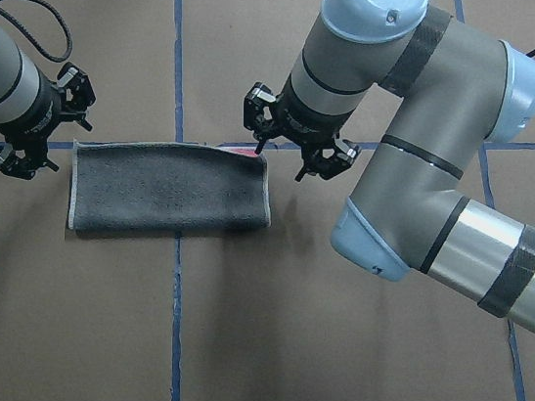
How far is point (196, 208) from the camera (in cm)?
85.2
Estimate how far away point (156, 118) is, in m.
0.91
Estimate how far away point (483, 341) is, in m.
0.81
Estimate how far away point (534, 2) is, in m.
0.98
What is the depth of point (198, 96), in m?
0.92
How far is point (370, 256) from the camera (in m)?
0.58
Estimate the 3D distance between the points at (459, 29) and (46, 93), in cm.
38.0
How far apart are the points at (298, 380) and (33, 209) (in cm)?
38.7
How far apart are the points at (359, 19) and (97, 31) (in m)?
0.51
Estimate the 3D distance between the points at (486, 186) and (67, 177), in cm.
54.0
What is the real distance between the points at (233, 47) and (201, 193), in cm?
23.1
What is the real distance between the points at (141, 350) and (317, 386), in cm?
20.8
